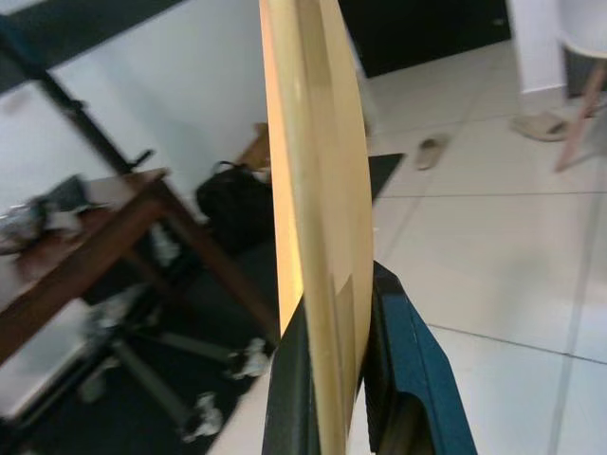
The spot at (x=107, y=191) appears at a camera distance of 828 mm.
Comparing the spot at (x=397, y=424) and the spot at (x=552, y=382), the smaller distance from the camera belongs to the spot at (x=397, y=424).
Straight-line distance, the spot at (x=3, y=261) to the spot at (x=107, y=191): 251 mm.
Of the spot at (x=380, y=352) and the spot at (x=3, y=261), the one with the larger depth is the spot at (x=3, y=261).
The spot at (x=579, y=302) lies at roughly 808 mm from the camera.
The distance from the camera to the spot at (x=555, y=396) is 702 mm.
The actual distance between the spot at (x=552, y=382) and the spot at (x=397, y=424) is close to 838 mm.
